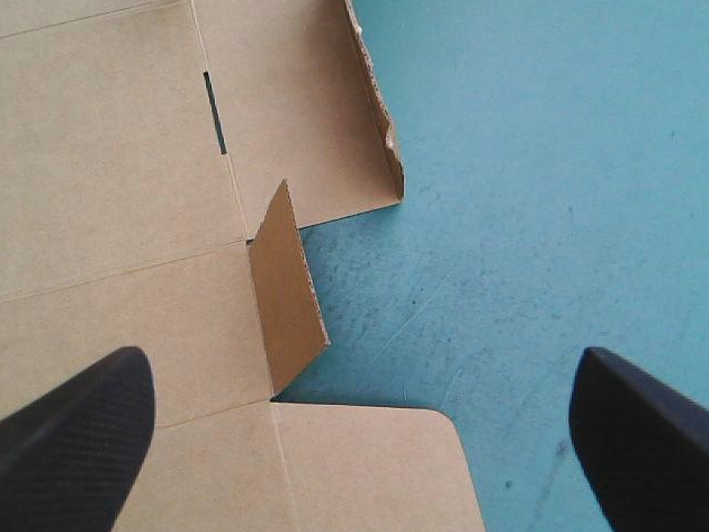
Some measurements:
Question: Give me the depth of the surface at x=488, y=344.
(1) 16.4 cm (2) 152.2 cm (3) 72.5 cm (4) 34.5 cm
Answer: (4) 34.5 cm

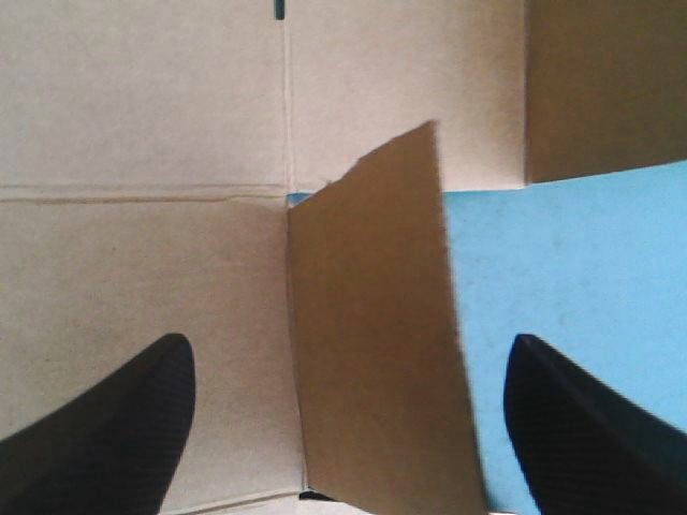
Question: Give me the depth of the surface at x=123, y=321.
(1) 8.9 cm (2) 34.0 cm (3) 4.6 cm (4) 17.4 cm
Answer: (4) 17.4 cm

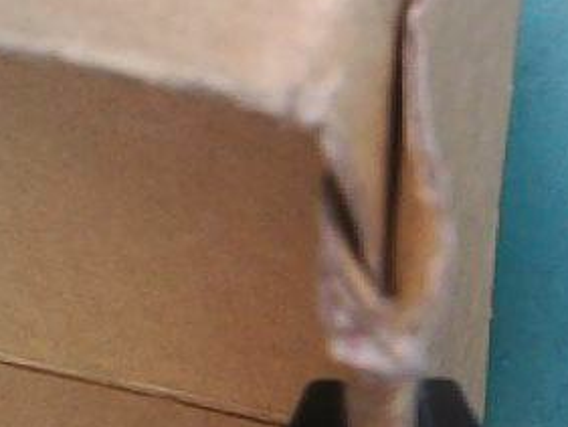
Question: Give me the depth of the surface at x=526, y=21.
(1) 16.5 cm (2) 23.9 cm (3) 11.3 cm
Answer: (2) 23.9 cm

